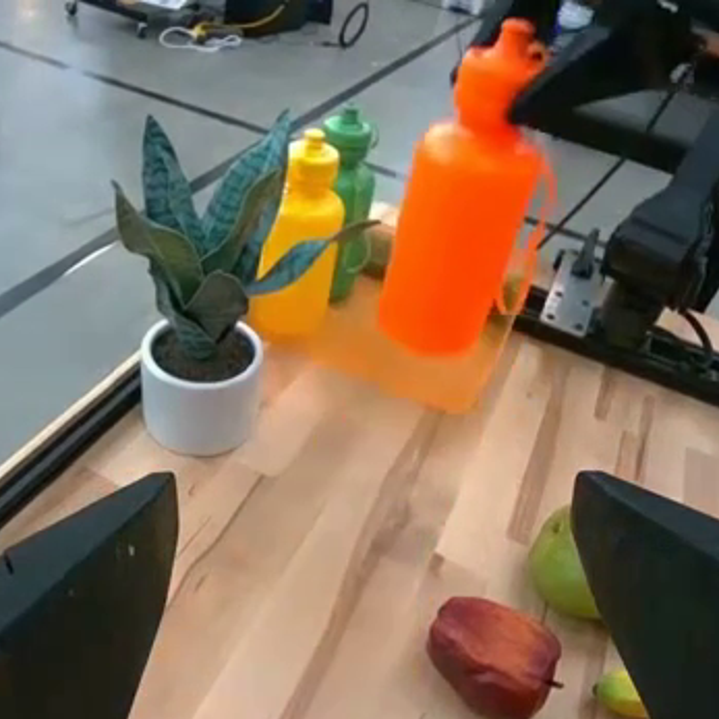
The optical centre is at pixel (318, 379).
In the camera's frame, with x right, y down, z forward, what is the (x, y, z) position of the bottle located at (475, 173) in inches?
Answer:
(3.3, -4.3, 14.0)
